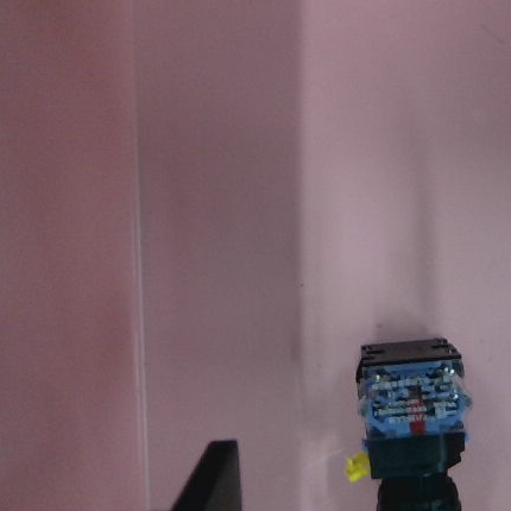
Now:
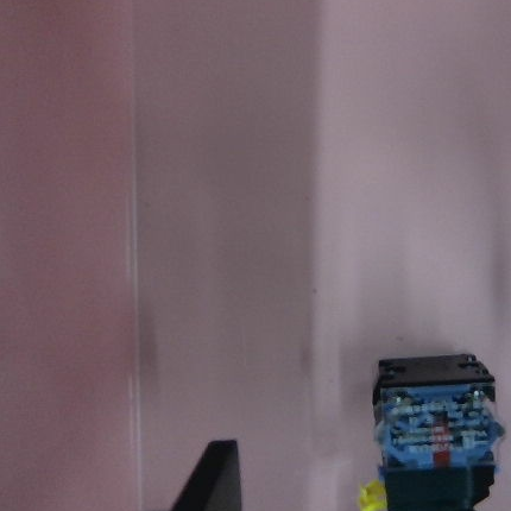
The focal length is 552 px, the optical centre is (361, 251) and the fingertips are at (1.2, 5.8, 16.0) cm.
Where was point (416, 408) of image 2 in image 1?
[394, 384]
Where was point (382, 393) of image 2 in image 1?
[363, 372]
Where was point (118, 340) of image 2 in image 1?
[126, 332]
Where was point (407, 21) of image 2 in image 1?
[378, 42]
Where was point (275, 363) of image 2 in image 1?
[267, 351]
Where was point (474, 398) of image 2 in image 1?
[444, 373]
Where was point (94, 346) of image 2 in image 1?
[107, 336]
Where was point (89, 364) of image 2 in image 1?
[103, 352]
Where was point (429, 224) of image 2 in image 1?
[402, 223]
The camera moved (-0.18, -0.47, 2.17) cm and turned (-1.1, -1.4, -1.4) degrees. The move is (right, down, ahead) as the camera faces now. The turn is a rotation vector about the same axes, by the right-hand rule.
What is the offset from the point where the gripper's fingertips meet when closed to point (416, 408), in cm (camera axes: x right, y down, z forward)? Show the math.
In image 1: (394, 384)
Lens distortion: small
Without the rotation = (394, 384) rotated by (1.1, 1.4, 1.4) degrees = (404, 374)
Disparity in y = 374 − 408 = -34 px
Pixels from centre = 374 − 251 = 123 px
Depth = (focal length × move down − pixels from centre × move ahead) ÷ disparity = (552 × (-0.47) − 123 × 2.17) ÷ (-34) = (-259.44 − 266.91) ÷ (-34) = -526.35 ÷ (-34) = 15.5 cm
Right of the camera = (x − centre x) × depth ÷ focal length = (416 − 361) × 15.5 ÷ 552 = 1.5 cm
Down from the camera = (y − centre y) × depth ÷ focal length = (408 − 251) × 15.5 ÷ 552 = 4.4 cm
From the fingertips = (right, down, depth) − fingertips = (1.5, 4.4, 15.5) − (1.2, 5.8, 16.0) = (0.3, -1.4, -0.5) cm
Is that point where the fingertips would close? maybe
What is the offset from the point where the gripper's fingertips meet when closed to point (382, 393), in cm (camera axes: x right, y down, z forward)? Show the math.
In image 1: (363, 372)
Lens distortion: small
Without the rotation = (363, 372) rotated by (1.1, 1.4, 1.4) degrees = (374, 361)
Disparity in y = 361 − 393 = -32 px
Pixels from centre = 361 − 251 = 110 px
Depth = (focal length × move down − pixels from centre × move ahead) ÷ disparity = (552 × (-0.47) − 110 × 2.17) ÷ (-32) = (-259.44 − 238.7) ÷ (-32) = -498.14 ÷ (-32) = 15.6 cm
Right of the camera = (x − centre x) × depth ÷ focal length = (382 − 361) × 15.6 ÷ 552 = 0.6 cm
Down from the camera = (y − centre y) × depth ÷ focal length = (393 − 251) × 15.6 ÷ 552 = 4.0 cm
From the fingertips = (right, down, depth) − fingertips = (0.6, 4.0, 15.6) − (1.2, 5.8, 16.0) = (-0.6, -1.8, -0.4) cm
Is that point where the fingertips would close? no
